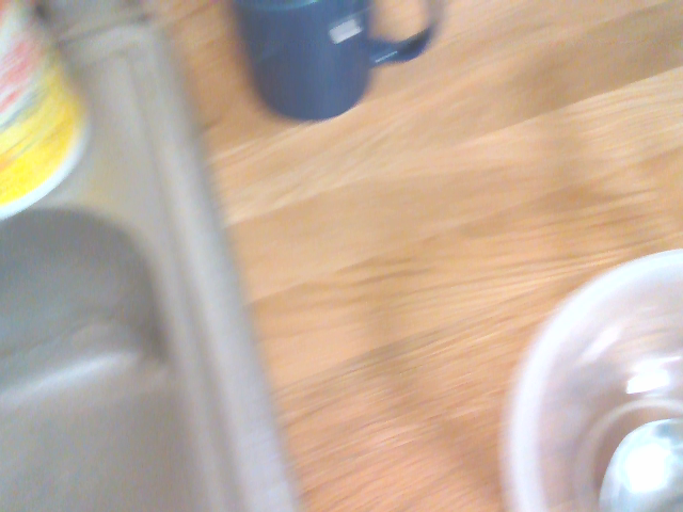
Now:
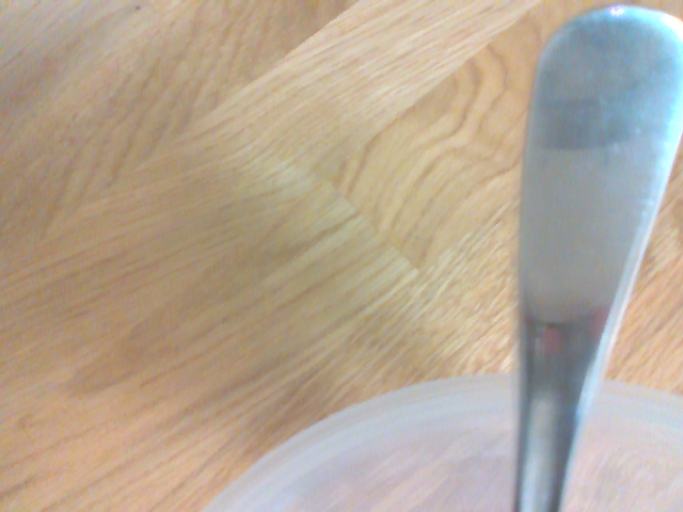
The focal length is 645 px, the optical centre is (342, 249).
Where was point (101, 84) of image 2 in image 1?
[508, 66]
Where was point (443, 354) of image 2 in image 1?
out of view
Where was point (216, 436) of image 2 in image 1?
[542, 280]
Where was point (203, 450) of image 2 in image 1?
[534, 285]
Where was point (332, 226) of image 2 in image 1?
[637, 191]
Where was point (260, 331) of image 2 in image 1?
[580, 235]
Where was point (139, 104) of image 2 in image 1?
[530, 85]
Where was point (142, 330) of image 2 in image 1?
[509, 212]
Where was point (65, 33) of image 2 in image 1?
[491, 29]
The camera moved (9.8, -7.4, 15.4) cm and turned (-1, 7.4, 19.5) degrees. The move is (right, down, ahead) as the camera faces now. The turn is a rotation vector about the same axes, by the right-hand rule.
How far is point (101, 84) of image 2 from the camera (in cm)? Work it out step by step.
In image 1: (508, 66)
Lens distortion: small
Corrected for the turn = (508, 66) rotated by (1, -7.4, -19.5) degrees = (353, 27)
Disparity in x = 353 - 101 = 252 px
Pixels from centre = 353 - 342 = 11 px
Depth = (focal length · move right - pixels from centre · move ahead) / disparity = (645 · 9.8 - 11 · 15.4) / 252 = (6321 - 169.4) / 252 = 6151.6 / 252 = 24.4 cm
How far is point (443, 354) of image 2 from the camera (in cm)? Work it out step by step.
In image 1: out of view, so can't triangulate
Depth by eye ≈ 20.0 cm
